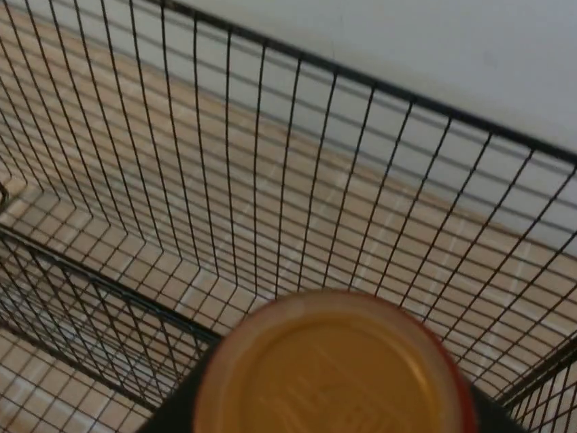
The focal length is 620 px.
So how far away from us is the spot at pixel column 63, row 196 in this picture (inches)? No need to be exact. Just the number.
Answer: 19
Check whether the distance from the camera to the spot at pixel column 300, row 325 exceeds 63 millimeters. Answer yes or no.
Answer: yes
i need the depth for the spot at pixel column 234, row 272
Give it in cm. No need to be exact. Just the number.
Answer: 44
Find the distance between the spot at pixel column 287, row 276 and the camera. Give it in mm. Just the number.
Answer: 445
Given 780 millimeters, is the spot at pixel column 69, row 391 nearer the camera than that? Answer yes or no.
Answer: yes
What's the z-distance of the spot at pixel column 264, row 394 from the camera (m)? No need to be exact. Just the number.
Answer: 0.07
